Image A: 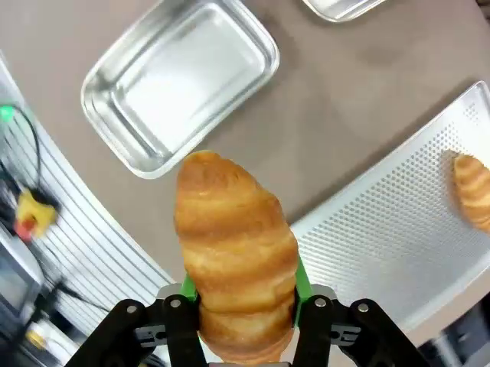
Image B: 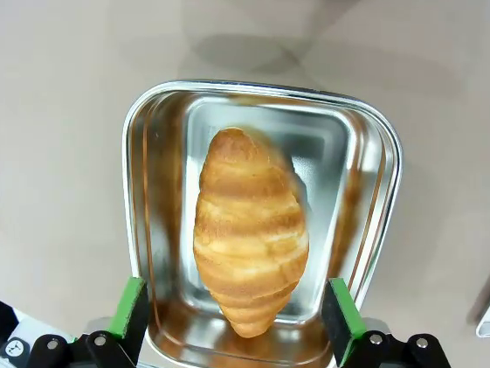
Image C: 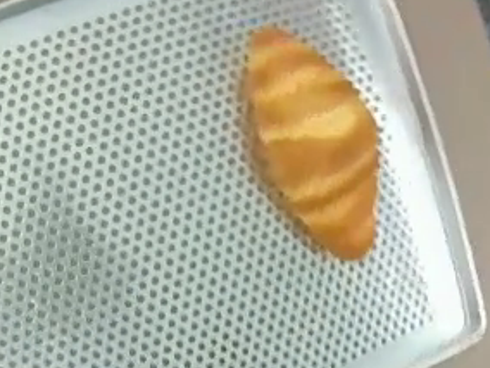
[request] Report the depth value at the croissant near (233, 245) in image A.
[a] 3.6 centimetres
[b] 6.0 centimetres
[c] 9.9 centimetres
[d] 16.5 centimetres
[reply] c
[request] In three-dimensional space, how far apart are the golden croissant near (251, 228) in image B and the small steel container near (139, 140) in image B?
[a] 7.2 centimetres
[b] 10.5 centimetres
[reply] a
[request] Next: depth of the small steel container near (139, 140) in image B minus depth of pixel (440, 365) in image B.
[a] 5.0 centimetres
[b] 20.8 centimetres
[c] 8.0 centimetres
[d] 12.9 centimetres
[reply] c
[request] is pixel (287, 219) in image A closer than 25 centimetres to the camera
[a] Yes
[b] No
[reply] b
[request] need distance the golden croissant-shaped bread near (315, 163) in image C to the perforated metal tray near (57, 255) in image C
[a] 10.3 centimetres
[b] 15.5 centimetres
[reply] b
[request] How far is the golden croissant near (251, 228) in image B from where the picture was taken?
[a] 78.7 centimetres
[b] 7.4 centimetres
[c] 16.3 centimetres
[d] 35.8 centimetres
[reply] c
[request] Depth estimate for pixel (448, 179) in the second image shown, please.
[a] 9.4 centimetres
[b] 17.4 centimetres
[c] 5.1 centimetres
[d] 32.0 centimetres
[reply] b
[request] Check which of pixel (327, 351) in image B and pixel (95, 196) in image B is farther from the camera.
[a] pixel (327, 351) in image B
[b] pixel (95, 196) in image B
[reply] b
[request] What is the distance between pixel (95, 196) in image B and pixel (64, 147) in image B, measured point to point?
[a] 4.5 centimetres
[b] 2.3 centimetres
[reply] a
